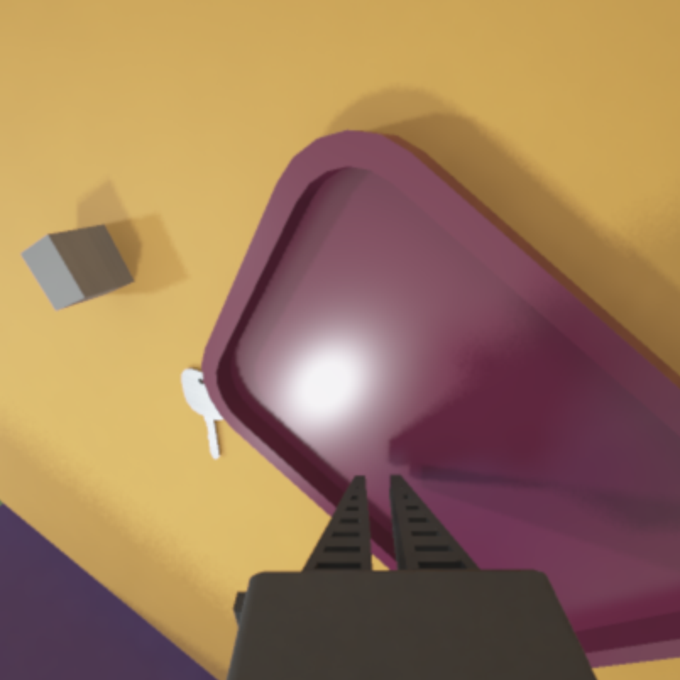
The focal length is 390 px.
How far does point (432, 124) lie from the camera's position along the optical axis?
11.1 centimetres

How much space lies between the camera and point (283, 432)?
0.579 feet

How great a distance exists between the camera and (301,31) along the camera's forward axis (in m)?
0.117

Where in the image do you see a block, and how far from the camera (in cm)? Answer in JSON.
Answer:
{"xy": [76, 266], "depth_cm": 16.6}

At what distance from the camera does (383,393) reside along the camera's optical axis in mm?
144

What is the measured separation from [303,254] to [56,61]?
0.117 m

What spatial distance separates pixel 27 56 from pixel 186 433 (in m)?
0.171

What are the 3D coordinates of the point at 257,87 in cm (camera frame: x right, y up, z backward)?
(-2.5, 7.2, -12.7)

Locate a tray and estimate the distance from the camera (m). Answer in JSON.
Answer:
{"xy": [499, 410], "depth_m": 0.127}

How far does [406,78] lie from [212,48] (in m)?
0.062

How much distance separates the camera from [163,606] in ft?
1.189

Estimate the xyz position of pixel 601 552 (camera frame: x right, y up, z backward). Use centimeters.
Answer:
(9.1, -7.5, -12.9)

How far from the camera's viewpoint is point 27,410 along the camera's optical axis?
30.2cm

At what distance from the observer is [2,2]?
0.158 m

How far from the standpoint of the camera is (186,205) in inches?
6.13

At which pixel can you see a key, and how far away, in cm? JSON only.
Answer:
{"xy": [202, 405], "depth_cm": 19.5}

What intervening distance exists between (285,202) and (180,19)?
2.46 inches
